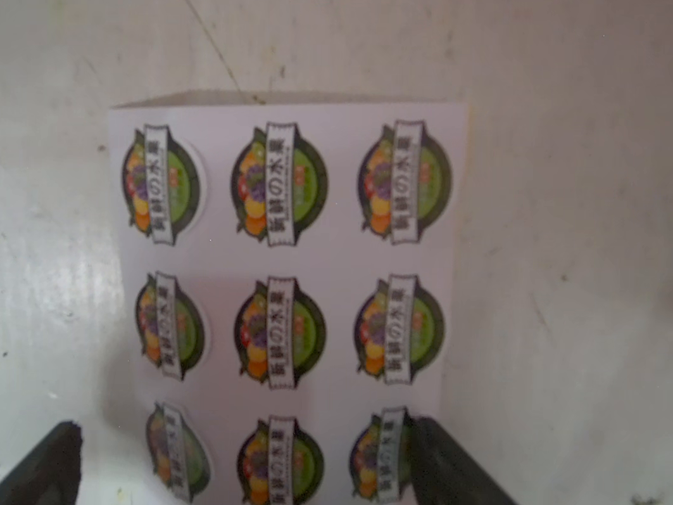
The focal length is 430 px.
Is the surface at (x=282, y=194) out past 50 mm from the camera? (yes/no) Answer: yes
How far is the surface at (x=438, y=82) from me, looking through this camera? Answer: 88 mm
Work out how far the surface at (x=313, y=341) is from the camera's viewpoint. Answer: 90 mm
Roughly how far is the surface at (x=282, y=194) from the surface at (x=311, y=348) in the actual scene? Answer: 30 mm
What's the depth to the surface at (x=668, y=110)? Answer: 96 mm
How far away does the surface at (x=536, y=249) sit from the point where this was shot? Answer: 102 mm
